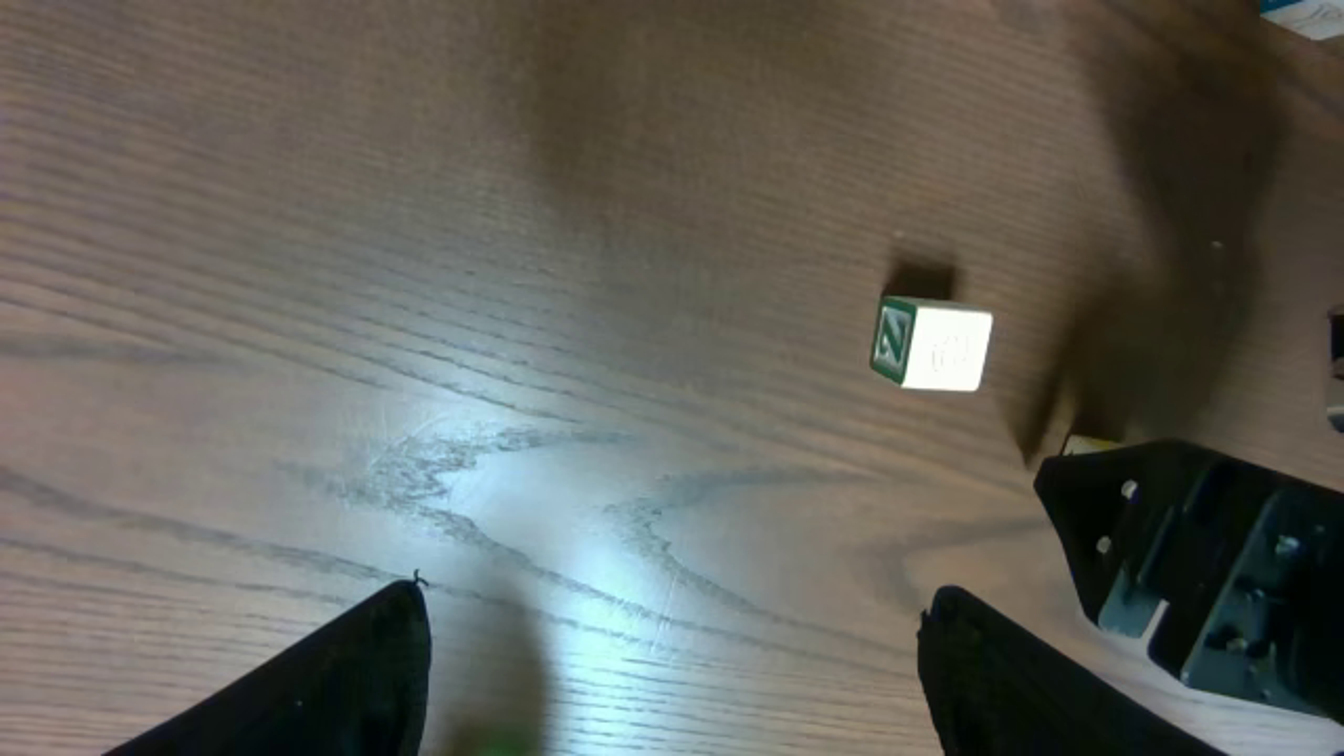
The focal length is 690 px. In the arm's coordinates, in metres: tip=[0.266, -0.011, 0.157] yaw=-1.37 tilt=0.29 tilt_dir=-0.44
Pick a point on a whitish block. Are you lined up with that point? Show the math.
Whitish block: at (931, 337)
Going straight down, the gripper lands at: (595, 372)
Offset right in the picture ≈ 0.116 m
Offset up in the picture ≈ 0.017 m
Picture right, in the arm's axes = (cos(yaw), sin(yaw)) = (cos(-1.37), sin(-1.37)) = (0.199, -0.980)
Picture up, in the arm's axes = (-sin(yaw), cos(yaw)) = (0.980, 0.199)
Move = offset right * picture right + offset up * picture up = 0.116 * (0.199, -0.980) + 0.017 * (0.980, 0.199) = (0.040, -0.110) m
Goal = tip + move = (0.266, -0.011) + (0.040, -0.110) = (0.306, -0.121) m
Length of the move = sqrt(0.040^2 + (-0.110)^2) = 0.117 m
Lined up (within 0.02 m)? 0.117 >= 0.02, so no
